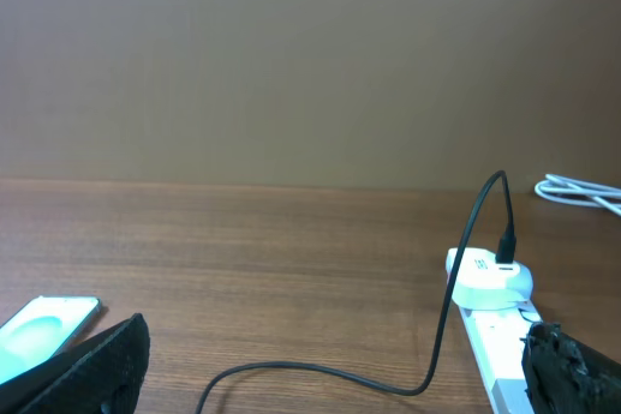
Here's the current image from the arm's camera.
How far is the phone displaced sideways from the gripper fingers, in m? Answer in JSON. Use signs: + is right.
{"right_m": -0.257}
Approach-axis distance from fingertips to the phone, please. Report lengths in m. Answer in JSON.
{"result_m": 0.194}
